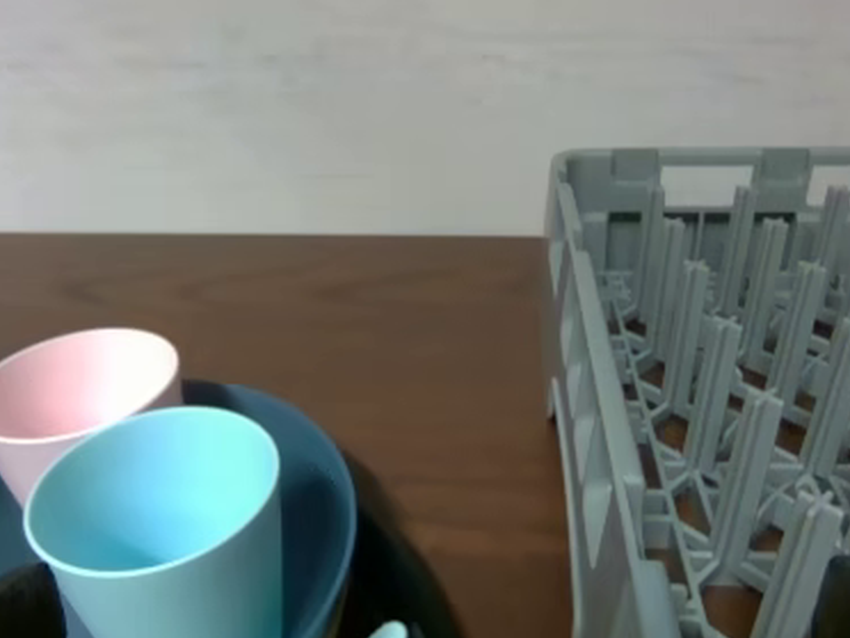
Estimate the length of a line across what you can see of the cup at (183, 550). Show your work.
Physical span ≈ 6.3 cm
Endpoints: (84, 619), (278, 486)
Span in pixels = sqrt((278 - 84)^2 + (619 - 486)^2) = 235 px
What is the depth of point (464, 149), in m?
0.578
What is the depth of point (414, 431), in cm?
39.7
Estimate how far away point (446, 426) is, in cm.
40.0
